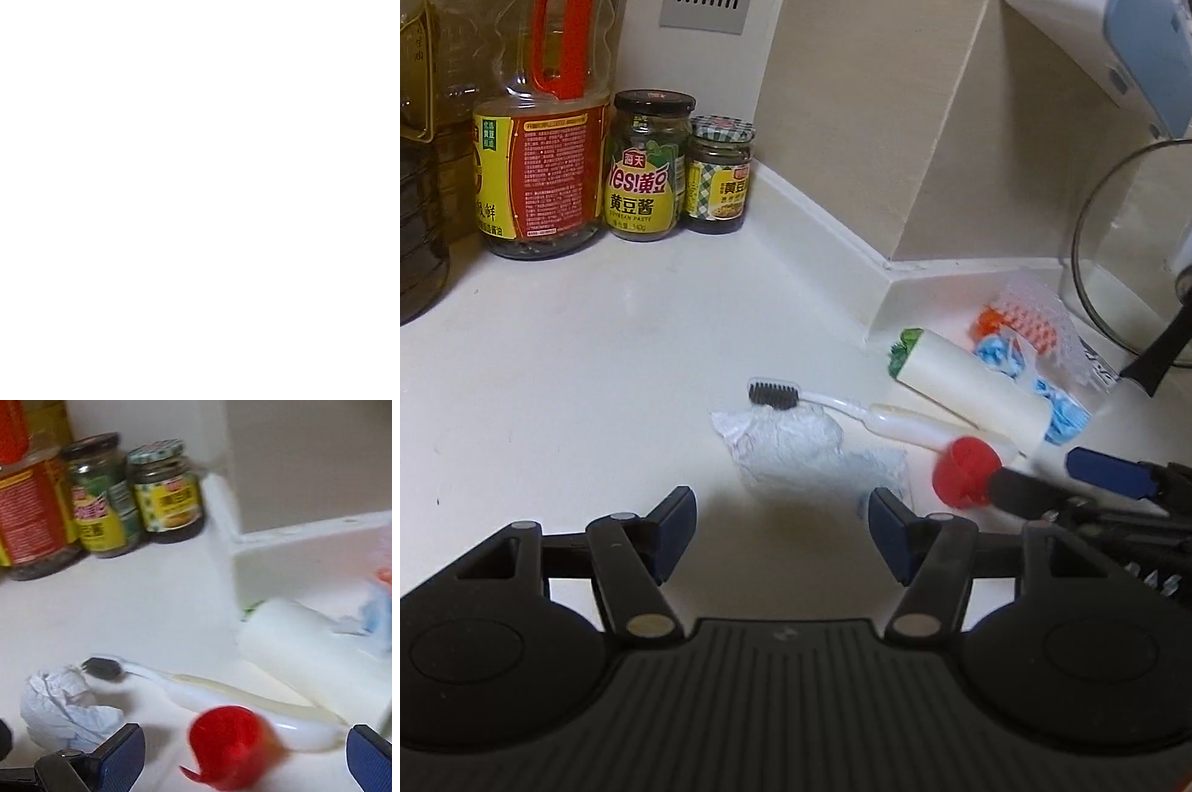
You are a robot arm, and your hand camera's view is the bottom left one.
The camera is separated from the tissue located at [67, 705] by 221 millimeters.
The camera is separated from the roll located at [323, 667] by 222 millimeters.
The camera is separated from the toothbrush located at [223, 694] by 239 millimeters.
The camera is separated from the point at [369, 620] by 227 millimeters.
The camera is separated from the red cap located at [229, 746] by 199 millimeters.
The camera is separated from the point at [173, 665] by 290 millimeters.
